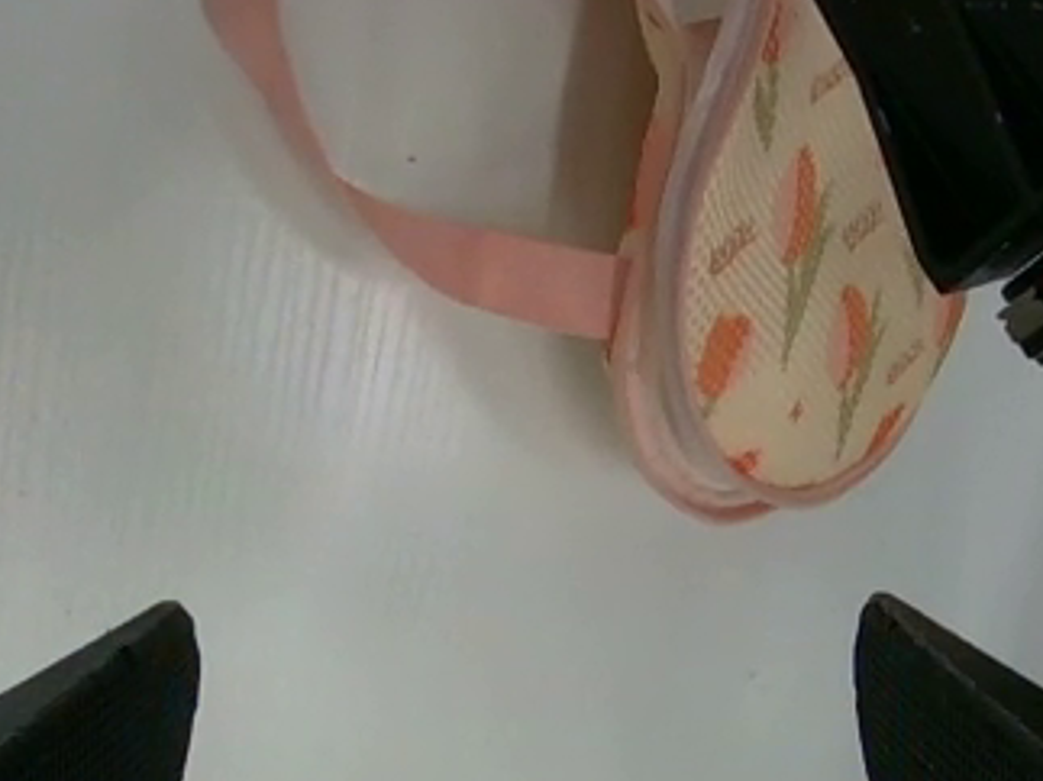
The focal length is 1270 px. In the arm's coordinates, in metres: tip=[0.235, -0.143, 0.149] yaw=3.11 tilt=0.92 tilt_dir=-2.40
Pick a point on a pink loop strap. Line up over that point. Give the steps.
Pink loop strap: pixel (557, 285)
Going straight down, the gripper lands at: (33, 413)
Offset right in the image: about 0.115 m
Offset up in the image: about 0.017 m
Image right, in the arm's axes = (cos(yaw), sin(yaw)) = (cos(3.11), sin(3.11)) = (-1.000, 0.032)
Image up, in the arm's axes = (-sin(yaw), cos(yaw)) = (-0.032, -1.000)
Move = offset right * image right + offset up * image up = 0.115 * (-1.000, 0.032) + 0.017 * (-0.032, -1.000) = (-0.116, -0.013) m
Goal = tip + move = (0.235, -0.143) + (-0.116, -0.013) = (0.119, -0.156) m
Distance to move = sqrt((-0.116)^2 + (-0.013)^2) = 0.117 m
Lined up to begin with (within 0.02 m)? 0.117 >= 0.02, so no
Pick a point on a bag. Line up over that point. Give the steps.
Bag: pixel (773, 324)
Going straight down, the gripper lands at: (33, 413)
Offset right in the image: about 0.162 m
Offset up in the image: about 0.005 m
Image right, in the arm's axes = (cos(yaw), sin(yaw)) = (cos(3.11), sin(3.11)) = (-1.000, 0.032)
Image up, in the arm's axes = (-sin(yaw), cos(yaw)) = (-0.032, -1.000)
Move = offset right * image right + offset up * image up = 0.162 * (-1.000, 0.032) + 0.005 * (-0.032, -1.000) = (-0.162, 0.000) m
Goal = tip + move = (0.235, -0.143) + (-0.162, 0.000) = (0.073, -0.143) m
Distance to move = sqrt((-0.162)^2 + 0.000^2) = 0.162 m
Lined up to begin with (within 0.02 m)? 0.162 >= 0.02, so no
